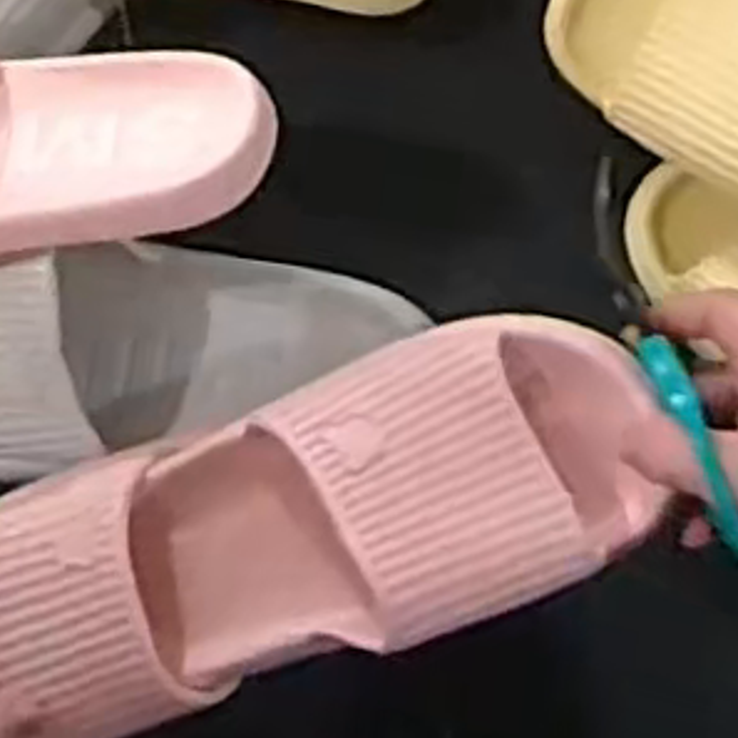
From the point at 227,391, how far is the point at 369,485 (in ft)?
0.440

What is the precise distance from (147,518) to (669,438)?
0.665ft

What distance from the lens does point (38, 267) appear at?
593 mm

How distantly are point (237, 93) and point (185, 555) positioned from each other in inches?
7.23

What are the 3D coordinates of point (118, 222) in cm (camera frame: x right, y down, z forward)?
(-10.0, -5.8, 58.9)

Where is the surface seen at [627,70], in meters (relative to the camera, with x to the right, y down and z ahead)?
(0.110, -0.128, 0.642)

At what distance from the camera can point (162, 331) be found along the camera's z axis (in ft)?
2.133

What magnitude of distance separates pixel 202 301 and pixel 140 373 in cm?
4.2

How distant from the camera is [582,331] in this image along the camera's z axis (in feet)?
1.852

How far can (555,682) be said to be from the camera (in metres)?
0.581

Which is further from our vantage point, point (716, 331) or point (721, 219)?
point (721, 219)

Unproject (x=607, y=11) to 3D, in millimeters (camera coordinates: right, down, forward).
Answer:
(102, -154, 645)

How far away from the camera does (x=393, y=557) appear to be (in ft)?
1.731

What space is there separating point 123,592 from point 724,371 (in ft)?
0.776

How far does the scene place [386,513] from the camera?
53.2cm

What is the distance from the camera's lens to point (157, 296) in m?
0.648

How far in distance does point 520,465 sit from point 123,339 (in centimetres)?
20.0

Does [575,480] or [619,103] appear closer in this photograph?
[575,480]

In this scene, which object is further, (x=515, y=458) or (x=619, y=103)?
(x=619, y=103)

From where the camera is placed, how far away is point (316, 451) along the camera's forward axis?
54.9 centimetres

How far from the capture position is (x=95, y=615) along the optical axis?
56.5 centimetres
